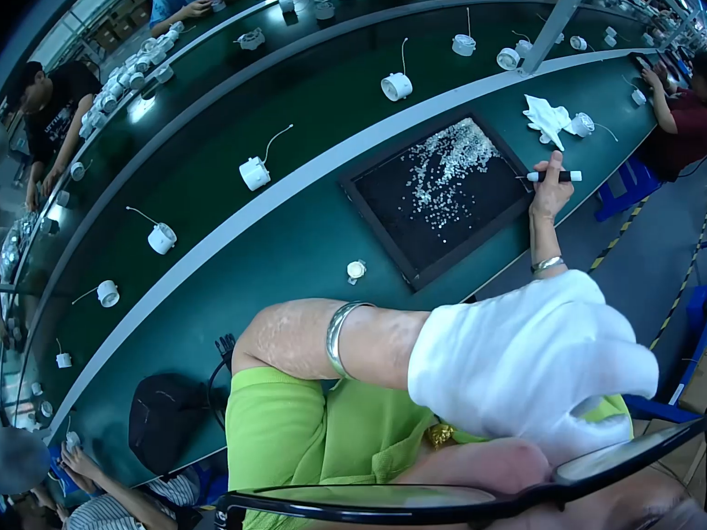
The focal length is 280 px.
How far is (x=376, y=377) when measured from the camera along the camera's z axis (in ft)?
0.552

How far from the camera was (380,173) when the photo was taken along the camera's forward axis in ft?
1.448

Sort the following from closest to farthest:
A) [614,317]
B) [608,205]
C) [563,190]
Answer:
[614,317], [563,190], [608,205]

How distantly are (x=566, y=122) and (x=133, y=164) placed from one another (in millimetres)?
1046

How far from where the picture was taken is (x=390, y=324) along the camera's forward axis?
17.5 cm

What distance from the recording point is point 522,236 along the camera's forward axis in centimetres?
42.2

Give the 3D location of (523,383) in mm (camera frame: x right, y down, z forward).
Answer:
(64, 44, 85)

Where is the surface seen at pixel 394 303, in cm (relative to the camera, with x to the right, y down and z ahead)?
(6.3, 5.9, 42.8)

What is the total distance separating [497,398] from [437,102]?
1.795 ft

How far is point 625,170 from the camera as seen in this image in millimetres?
1115

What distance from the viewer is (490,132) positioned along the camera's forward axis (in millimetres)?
441

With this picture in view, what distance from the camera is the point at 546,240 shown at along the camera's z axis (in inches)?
14.69

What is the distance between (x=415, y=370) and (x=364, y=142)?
41.3 cm

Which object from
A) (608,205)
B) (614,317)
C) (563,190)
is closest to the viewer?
(614,317)

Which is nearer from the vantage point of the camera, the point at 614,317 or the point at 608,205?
the point at 614,317

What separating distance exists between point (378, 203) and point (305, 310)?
26.0 cm

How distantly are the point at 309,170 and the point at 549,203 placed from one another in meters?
0.397

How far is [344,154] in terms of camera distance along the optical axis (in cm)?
45.1

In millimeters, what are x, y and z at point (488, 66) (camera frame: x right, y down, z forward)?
(311, -485, 495)

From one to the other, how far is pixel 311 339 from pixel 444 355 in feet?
0.357

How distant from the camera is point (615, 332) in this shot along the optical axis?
75 millimetres

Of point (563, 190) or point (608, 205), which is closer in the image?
point (563, 190)
